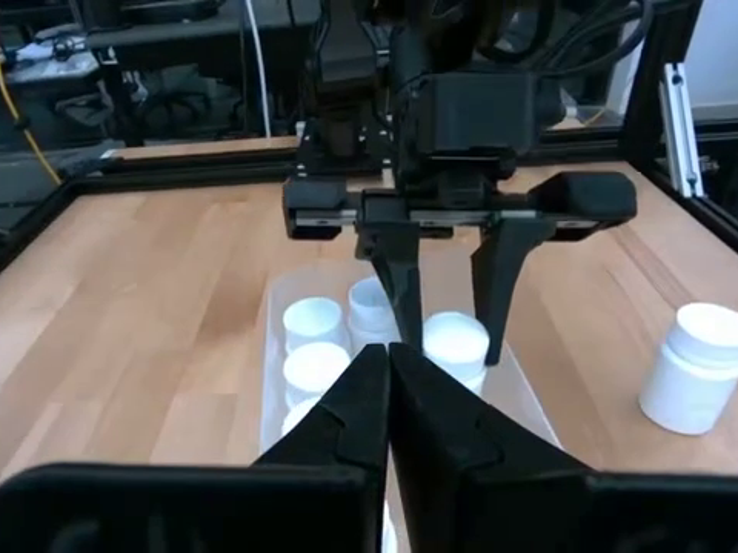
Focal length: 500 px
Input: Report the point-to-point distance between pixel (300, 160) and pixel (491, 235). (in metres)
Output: Straight-line distance, pixel (300, 160) to pixel (491, 235): 0.419 m.
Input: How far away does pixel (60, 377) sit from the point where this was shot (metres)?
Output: The range from the camera to pixel (60, 377) is 0.361 m.
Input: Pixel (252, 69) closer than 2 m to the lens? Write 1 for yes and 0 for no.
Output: 1
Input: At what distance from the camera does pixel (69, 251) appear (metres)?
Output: From where the picture was taken, pixel (69, 251) is about 0.521 m away.
